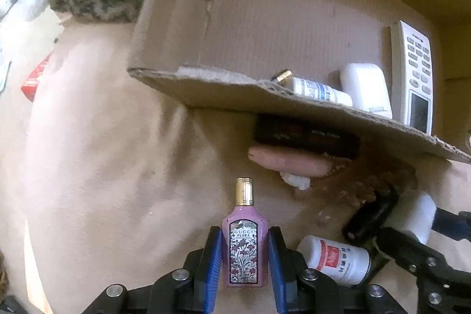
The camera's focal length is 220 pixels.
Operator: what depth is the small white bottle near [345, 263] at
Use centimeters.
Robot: Somewhere near 11.4 cm.
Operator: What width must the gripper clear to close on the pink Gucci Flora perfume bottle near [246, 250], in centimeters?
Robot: 2.3 cm wide.
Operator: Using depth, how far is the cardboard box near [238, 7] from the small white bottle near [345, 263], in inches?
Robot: I get 7.8 in.
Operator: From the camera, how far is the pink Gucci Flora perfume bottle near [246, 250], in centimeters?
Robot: 11.0 cm, roughly.
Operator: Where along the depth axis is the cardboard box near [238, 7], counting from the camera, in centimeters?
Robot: That's 13.9 cm.
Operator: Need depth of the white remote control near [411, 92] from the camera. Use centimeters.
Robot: About 14.2 cm.
